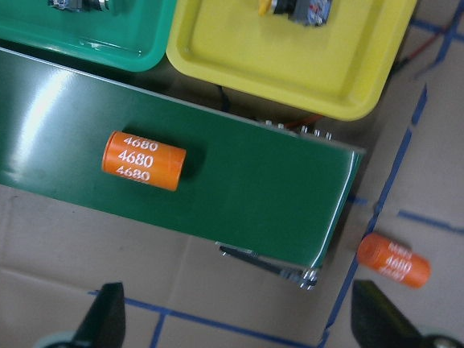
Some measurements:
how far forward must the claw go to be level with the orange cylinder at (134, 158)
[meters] 0.234 m
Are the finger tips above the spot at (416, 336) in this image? yes
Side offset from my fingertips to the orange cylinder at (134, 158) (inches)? left 3.5 in
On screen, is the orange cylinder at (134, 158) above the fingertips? yes
